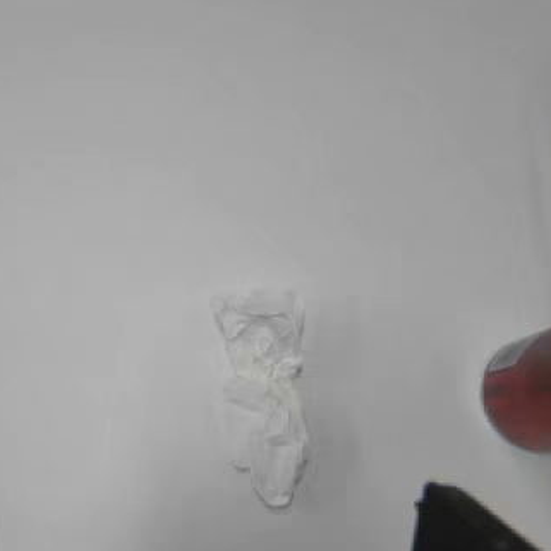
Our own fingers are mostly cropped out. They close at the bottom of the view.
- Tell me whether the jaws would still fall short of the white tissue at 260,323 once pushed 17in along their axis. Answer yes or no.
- no
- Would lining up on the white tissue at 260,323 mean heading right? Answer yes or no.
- yes
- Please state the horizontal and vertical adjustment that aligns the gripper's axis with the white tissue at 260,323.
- 1.3in to the right and 2.8in down
